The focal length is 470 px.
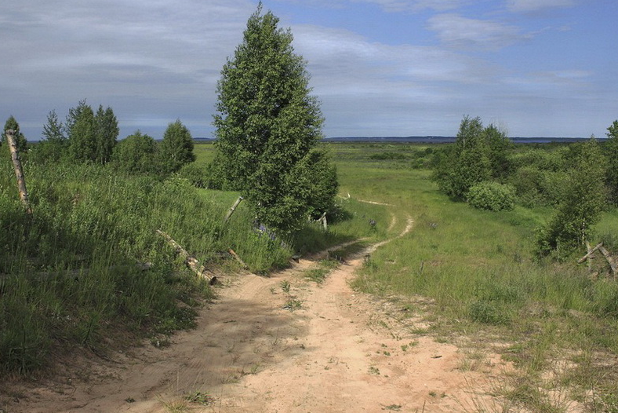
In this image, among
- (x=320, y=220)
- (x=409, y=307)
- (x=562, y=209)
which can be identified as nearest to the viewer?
(x=409, y=307)

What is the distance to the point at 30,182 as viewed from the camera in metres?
9.96

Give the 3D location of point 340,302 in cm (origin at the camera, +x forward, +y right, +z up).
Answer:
(1024, 68, -208)

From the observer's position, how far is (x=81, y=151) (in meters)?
45.2

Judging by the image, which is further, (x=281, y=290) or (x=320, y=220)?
(x=320, y=220)

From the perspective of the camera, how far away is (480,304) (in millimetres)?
7789

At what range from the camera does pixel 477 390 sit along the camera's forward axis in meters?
5.09

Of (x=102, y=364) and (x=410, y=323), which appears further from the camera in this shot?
(x=410, y=323)

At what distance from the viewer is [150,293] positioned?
304 inches

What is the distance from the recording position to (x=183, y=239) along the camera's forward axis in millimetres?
11168

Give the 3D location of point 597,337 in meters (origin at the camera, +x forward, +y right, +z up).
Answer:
(6.42, 3.80, -1.73)

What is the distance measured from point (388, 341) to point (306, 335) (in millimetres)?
1374

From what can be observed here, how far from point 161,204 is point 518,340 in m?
9.26

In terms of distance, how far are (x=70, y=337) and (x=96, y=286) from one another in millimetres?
1327

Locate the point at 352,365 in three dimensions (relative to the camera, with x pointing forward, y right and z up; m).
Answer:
(6.12, 0.56, -2.06)

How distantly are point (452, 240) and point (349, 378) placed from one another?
22.5 m

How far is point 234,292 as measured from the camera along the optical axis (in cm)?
1006

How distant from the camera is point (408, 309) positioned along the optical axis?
8724mm

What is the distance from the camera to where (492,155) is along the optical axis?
174ft

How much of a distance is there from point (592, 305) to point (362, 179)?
184 feet

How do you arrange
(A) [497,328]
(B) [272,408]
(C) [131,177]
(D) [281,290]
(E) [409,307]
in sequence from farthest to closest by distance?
1. (C) [131,177]
2. (D) [281,290]
3. (E) [409,307]
4. (A) [497,328]
5. (B) [272,408]

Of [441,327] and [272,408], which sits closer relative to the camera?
[272,408]

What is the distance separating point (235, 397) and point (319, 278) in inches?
326
